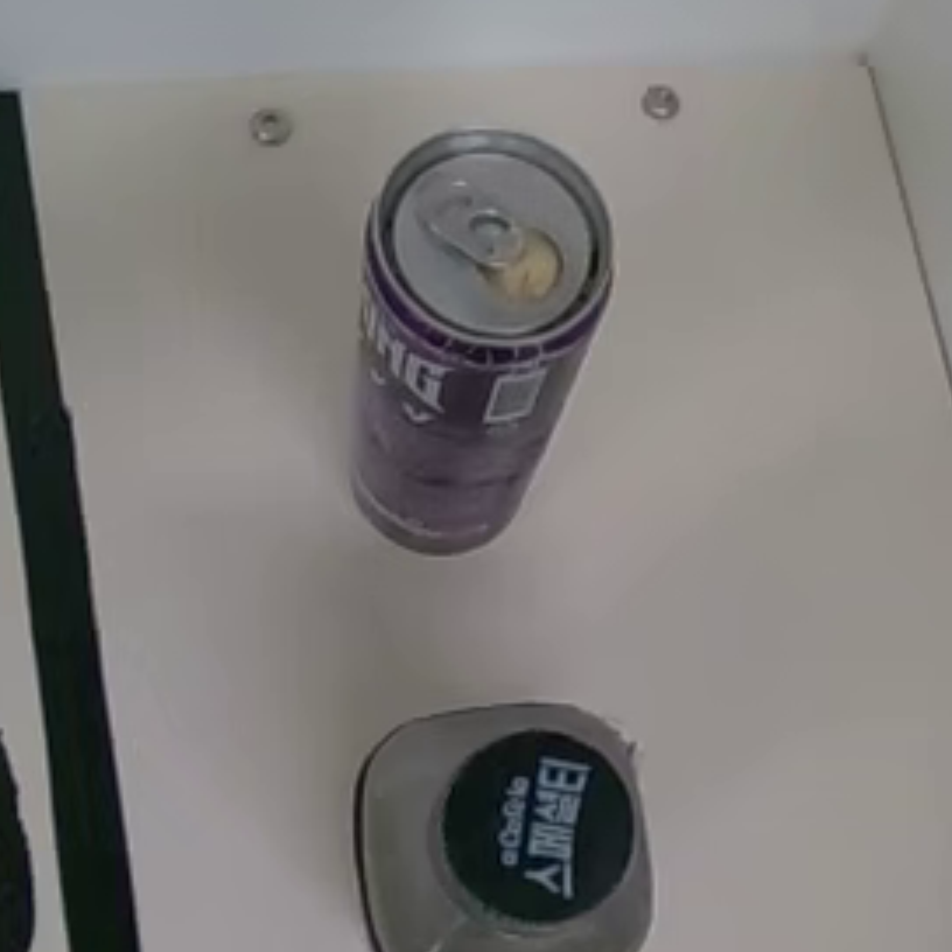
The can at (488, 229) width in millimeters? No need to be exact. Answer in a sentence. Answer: The span of the can at (488, 229) from edge to edge is 54 millimeters.
